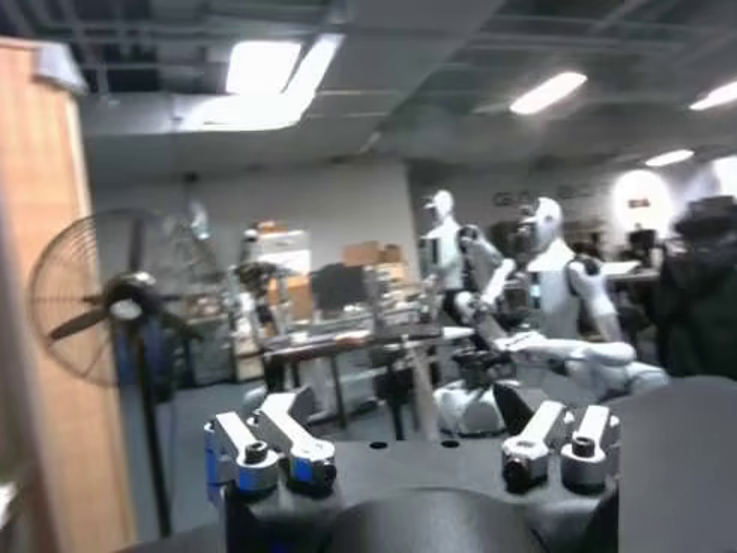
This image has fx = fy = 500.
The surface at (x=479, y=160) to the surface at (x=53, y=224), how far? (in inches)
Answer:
243.2 in
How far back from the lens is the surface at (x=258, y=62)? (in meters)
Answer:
4.839 m
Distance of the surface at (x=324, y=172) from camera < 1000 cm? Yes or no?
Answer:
yes
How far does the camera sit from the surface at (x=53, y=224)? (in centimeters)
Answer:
162.9 cm
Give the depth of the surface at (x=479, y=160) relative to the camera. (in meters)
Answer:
7.021 m
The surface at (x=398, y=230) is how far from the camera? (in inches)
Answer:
292.0 in
